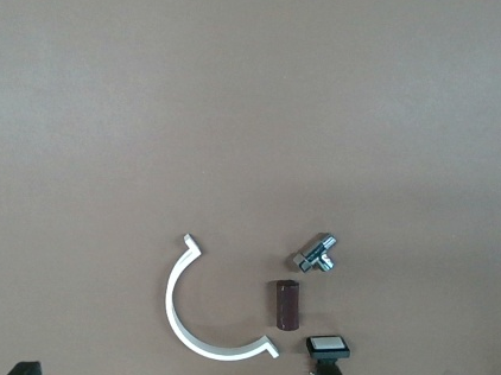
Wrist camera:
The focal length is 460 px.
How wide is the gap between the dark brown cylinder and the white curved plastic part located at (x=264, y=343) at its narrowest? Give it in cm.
2.2cm
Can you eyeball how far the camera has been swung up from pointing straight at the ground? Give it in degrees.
9 deg
